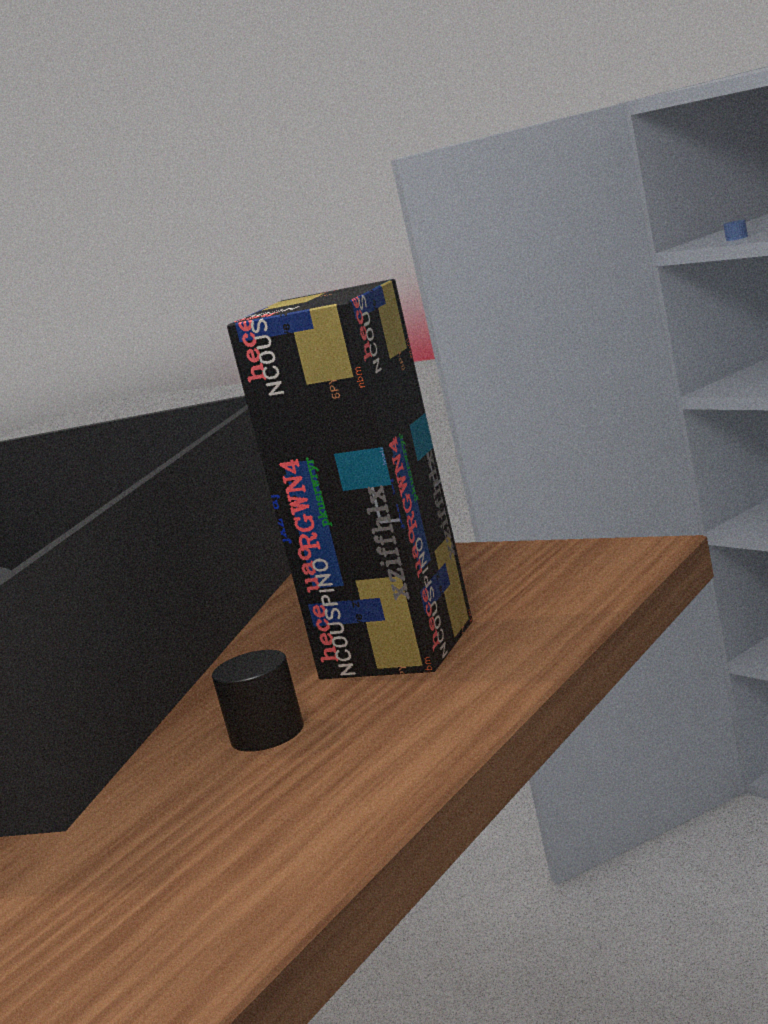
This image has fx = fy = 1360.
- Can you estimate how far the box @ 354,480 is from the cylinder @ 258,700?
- 0.122 meters
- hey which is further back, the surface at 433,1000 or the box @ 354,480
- the surface at 433,1000
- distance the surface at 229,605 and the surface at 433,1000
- 0.857 meters
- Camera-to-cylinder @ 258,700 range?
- 0.665 meters
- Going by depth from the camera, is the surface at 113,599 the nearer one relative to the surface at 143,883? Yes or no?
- no
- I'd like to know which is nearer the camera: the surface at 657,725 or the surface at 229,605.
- the surface at 229,605
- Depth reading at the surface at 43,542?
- 1.051 meters
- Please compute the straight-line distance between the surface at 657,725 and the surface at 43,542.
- 0.941 meters
